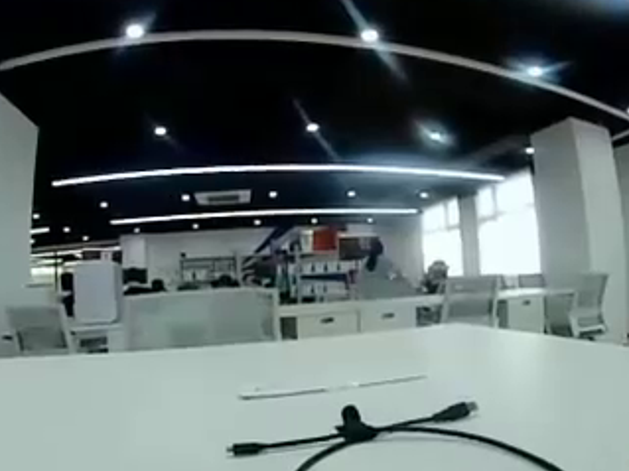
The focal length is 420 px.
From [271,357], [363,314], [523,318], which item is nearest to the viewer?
[271,357]

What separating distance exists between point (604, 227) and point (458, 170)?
7.712ft

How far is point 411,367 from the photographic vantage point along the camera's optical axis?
2.215 feet

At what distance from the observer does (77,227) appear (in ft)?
17.393

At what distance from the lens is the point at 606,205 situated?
3639 mm

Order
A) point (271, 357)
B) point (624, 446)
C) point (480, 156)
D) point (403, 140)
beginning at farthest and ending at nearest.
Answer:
1. point (480, 156)
2. point (403, 140)
3. point (271, 357)
4. point (624, 446)

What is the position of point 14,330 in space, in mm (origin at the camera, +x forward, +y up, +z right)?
(2031, -501, -1854)

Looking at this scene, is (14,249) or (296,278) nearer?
(14,249)

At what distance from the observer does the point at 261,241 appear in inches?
217.20

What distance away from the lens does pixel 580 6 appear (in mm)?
2238

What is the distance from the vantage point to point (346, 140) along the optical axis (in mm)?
4990

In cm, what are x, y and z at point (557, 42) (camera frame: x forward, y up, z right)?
(272.1, 165.9, 192.2)

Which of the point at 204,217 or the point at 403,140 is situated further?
the point at 204,217

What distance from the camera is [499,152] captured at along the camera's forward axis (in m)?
5.158

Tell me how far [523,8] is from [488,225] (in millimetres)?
3961

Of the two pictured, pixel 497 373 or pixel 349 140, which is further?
pixel 349 140

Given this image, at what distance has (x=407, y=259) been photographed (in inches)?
224.28

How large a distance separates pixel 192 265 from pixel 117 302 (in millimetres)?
3031

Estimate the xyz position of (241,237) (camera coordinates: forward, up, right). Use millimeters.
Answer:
(5480, -15, -963)

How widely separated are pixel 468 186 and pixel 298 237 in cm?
272.1

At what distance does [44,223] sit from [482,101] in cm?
590.0

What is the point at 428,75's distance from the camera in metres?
3.556

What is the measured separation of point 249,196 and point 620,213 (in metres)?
4.697
